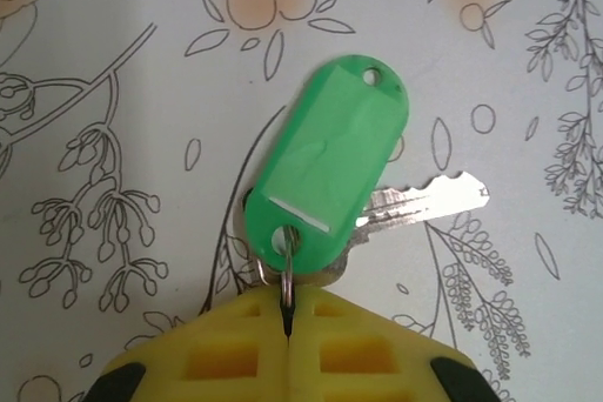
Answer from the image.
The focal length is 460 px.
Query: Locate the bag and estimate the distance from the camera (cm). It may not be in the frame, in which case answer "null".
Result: null
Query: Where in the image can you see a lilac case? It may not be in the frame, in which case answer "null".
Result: null
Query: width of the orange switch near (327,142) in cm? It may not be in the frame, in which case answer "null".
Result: null
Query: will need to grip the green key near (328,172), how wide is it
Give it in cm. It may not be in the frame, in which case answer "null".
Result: 2.3 cm
